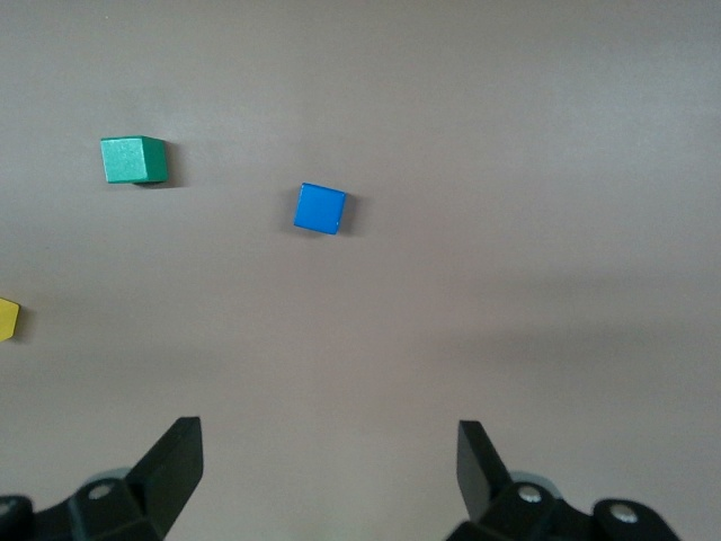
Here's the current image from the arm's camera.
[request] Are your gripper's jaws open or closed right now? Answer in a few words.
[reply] Open, with nothing between them
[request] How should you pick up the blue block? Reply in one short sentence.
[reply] Turn your gripper to line up with its tilted sides, then close gently on two opposite faces.
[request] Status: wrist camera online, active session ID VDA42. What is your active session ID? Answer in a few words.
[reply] VDA42
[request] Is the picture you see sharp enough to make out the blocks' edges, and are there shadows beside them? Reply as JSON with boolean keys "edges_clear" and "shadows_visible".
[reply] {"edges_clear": true, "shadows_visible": true}
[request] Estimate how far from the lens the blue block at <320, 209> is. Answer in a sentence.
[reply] The distance between the lens and the blue block at <320, 209> is 18.3 in.
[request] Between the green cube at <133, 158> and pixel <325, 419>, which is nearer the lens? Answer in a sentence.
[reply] Of pixel <325, 419> and the green cube at <133, 158>, the shallower in depth is the green cube at <133, 158>.
